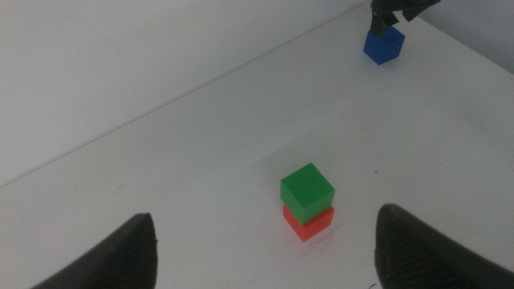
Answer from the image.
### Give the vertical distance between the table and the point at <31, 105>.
approximately 13.4cm

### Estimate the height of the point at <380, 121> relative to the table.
approximately 0.0cm

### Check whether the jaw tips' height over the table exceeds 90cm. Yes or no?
no

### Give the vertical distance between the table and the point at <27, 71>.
approximately 18.9cm

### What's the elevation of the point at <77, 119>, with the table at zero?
approximately 7.2cm

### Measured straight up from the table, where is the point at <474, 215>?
approximately 0.0cm

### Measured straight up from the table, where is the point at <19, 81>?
approximately 17.9cm

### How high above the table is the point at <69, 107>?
approximately 10.1cm

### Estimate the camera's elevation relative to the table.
approximately 50.7cm

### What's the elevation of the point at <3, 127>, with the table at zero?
approximately 11.9cm

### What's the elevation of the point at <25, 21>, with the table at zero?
approximately 25.6cm

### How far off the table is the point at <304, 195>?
approximately 11.2cm

